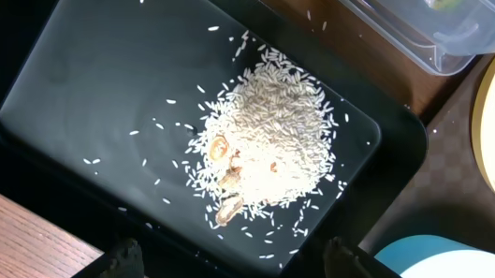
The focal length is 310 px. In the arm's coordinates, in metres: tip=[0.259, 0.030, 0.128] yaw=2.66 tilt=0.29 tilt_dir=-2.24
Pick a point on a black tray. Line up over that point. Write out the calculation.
Black tray: at (53, 186)
Going straight down, the gripper lands at: (220, 161)
Offset right in the image ≈ -0.122 m
Offset up in the image ≈ -0.019 m
Image right, in the arm's axes = (cos(yaw), sin(yaw)) = (cos(2.66), sin(2.66)) = (-0.886, 0.463)
Image up, in the arm's axes = (-sin(yaw), cos(yaw)) = (-0.463, -0.886)
Move = offset right × image right + offset up × image up = -0.122 × (-0.886, 0.463) + (-0.019) × (-0.463, -0.886) = (0.117, -0.040) m
Target = tip + move = (0.259, 0.030) + (0.117, -0.040) = (0.376, -0.010) m
Distance to move = √(0.117² + (-0.040)²) = 0.124 m
Already lined up (within 0.02 m)? 0.124 ≥ 0.02, so no
